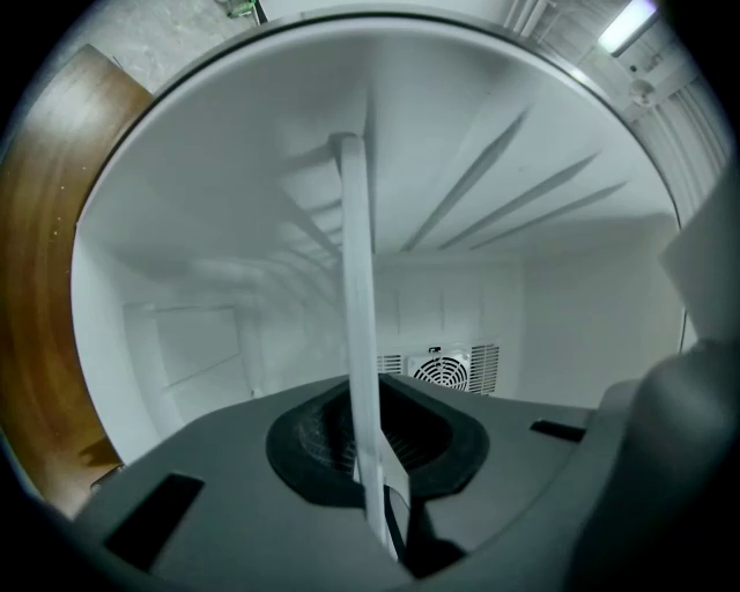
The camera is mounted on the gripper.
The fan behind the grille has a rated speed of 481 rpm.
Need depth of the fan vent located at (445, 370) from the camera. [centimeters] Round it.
That's 21 centimeters.
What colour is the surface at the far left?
Brown
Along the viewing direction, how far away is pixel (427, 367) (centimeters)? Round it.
21 centimeters.
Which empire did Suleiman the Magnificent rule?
The Ottoman Empire
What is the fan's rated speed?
481 rpm
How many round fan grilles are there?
There is one round fan grille.
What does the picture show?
A fisheye view from a gripper shows a long pale bar in front of a white, box-like interior with a vent at the back, next to a wooden surface.
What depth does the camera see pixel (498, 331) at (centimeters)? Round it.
It's roughly 21 centimeters from the lens.
